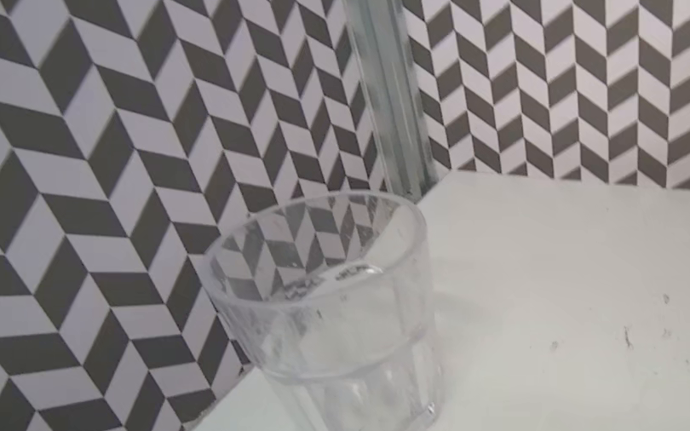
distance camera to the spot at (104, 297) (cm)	34.0
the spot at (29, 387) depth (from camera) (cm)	31.3
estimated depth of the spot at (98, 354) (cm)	33.7
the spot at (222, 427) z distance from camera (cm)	32.1
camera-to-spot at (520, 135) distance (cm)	48.6
